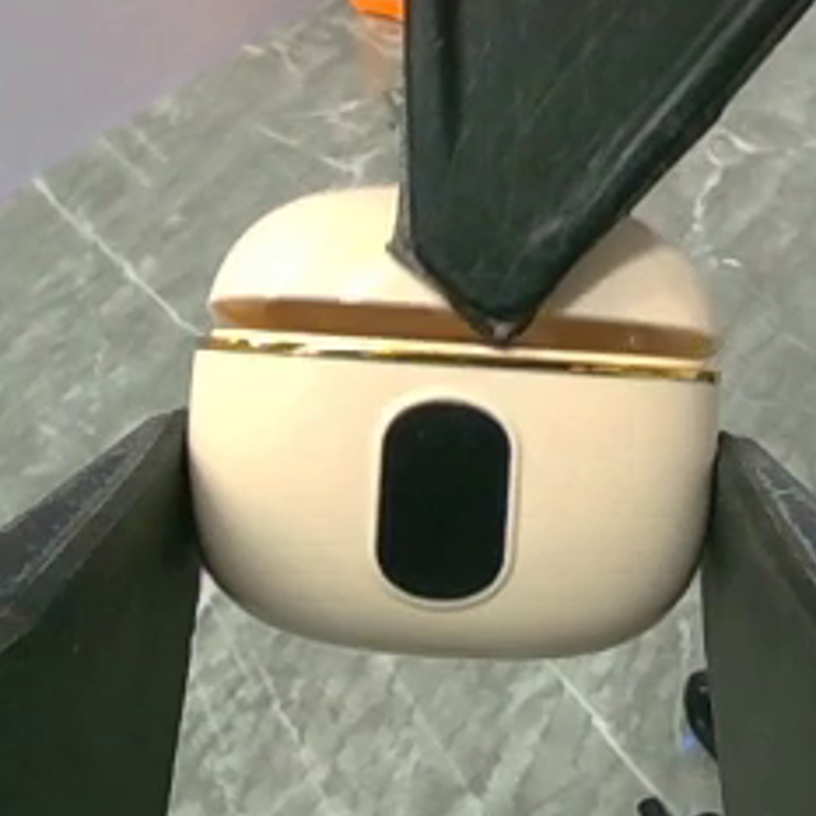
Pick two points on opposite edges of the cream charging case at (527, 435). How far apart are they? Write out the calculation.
Actual size ~ 5.0 cm
Edge pixels: (190, 398), (712, 456)
Size in pixels = sqrt((712 - 190)**2 + (456 - 398)**2) = 525 px
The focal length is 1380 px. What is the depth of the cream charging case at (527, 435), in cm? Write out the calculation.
Distance from the camera = focal length * actual size / size in pixels = 1380 * 5.0 / 525 = 13.1 cm
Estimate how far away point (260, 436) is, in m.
0.129
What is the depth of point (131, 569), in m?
0.114
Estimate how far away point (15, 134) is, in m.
0.765
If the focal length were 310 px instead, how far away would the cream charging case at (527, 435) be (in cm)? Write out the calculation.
Distance from the camera = focal length * actual size / size in pixels = 310 * 5.0 / 525 = 3.0 cm
